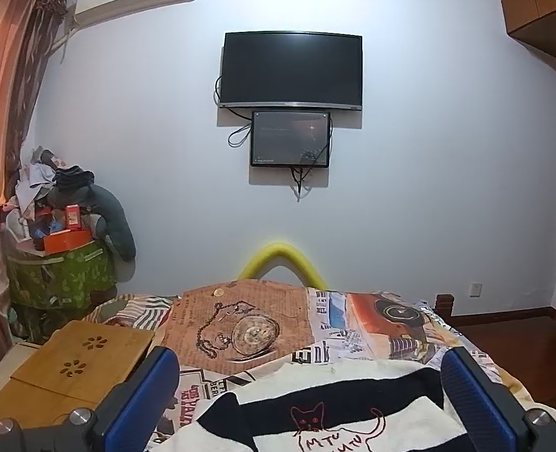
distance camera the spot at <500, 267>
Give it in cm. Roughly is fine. I'd say 171 centimeters.
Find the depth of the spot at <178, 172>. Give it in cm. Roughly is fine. I'd estimate 166 centimeters.
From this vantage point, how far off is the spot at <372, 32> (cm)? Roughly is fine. That's 150 centimeters.
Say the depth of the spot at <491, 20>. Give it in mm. About 1428 millimeters.
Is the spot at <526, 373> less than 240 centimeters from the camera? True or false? true
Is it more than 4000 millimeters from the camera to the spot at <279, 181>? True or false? false
